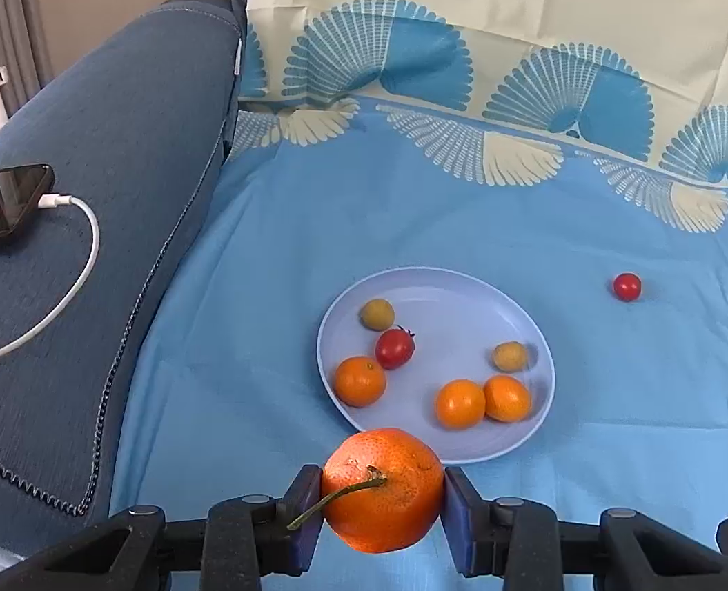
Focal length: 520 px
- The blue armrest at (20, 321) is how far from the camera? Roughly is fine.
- 25 centimeters.
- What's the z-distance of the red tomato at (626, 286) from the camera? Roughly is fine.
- 50 centimeters.
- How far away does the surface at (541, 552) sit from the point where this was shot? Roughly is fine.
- 8 centimeters.
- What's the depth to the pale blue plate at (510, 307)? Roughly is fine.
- 45 centimeters.
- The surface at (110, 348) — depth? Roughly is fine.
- 35 centimeters.
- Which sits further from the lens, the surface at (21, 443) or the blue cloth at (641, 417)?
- The blue cloth at (641, 417).
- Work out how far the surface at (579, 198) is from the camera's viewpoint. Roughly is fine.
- 62 centimeters.
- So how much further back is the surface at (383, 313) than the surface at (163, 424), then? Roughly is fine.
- 9 centimeters.
